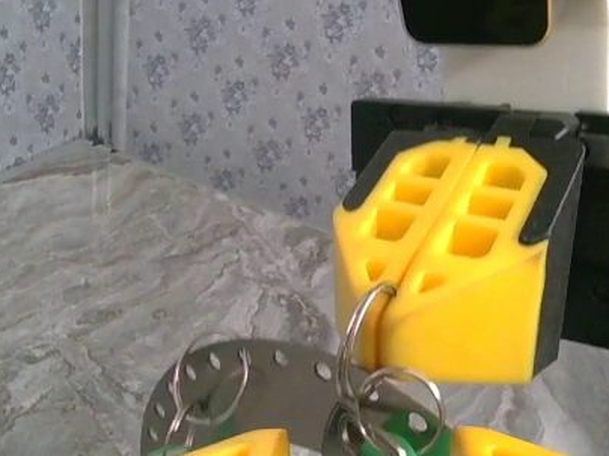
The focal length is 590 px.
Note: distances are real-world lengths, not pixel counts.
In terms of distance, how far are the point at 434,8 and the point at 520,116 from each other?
0.04m

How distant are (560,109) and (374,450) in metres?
0.12

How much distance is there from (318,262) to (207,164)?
0.27 m

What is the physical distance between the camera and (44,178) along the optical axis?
0.72m

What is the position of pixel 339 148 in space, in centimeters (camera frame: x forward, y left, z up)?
(76.6, -4.7, 10.3)

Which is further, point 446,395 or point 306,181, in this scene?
point 306,181

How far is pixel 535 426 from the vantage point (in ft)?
1.68

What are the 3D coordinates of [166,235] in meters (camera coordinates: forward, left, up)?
(0.663, 0.149, -0.008)

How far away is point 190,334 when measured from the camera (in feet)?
1.77

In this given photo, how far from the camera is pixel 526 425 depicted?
0.51m

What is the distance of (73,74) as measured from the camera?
808mm

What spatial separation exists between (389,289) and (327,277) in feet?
1.74

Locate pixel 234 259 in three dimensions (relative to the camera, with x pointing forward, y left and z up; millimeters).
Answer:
(649, 74, -34)

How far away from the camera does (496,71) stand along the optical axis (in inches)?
6.82

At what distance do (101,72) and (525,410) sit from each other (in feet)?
2.23

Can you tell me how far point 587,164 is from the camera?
163 millimetres

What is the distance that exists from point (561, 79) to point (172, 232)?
1.811ft

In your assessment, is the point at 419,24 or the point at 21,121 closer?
the point at 419,24

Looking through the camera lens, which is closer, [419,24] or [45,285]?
[419,24]

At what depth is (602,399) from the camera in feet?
1.83

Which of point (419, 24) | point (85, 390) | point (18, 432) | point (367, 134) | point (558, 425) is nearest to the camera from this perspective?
point (419, 24)

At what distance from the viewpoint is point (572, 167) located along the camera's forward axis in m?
0.13

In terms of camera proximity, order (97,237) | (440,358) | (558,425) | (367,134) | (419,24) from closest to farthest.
(440,358), (419,24), (367,134), (558,425), (97,237)
